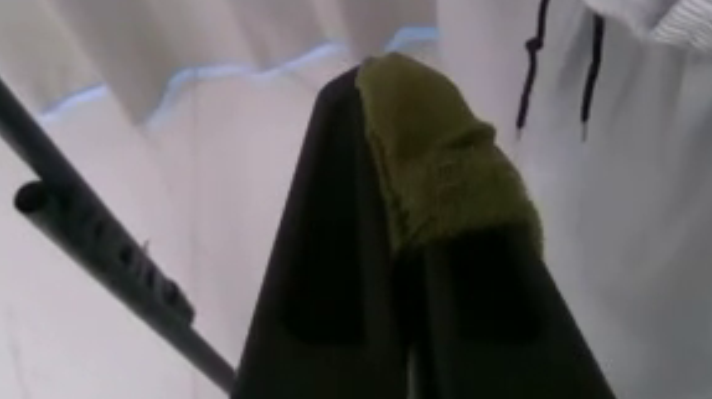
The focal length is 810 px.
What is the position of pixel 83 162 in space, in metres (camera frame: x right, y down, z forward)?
(-0.489, -0.066, 1.418)

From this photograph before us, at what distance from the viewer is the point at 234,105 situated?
1436 mm

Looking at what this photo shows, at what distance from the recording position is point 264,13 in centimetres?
134.2

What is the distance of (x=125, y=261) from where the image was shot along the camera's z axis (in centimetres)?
61.5

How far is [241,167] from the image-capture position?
4.504 ft

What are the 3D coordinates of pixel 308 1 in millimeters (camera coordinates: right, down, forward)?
(-80, -335, 1333)

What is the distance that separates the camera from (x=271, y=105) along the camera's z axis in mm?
1426

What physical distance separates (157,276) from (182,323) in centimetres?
7.2

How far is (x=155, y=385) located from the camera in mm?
1217

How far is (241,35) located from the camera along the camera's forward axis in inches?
54.52

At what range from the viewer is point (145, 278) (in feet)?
2.135

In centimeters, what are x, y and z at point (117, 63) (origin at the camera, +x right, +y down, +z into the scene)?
(-40.3, -23.0, 132.7)

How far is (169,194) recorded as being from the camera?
1368 mm

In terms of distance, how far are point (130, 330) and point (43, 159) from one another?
2.667 feet
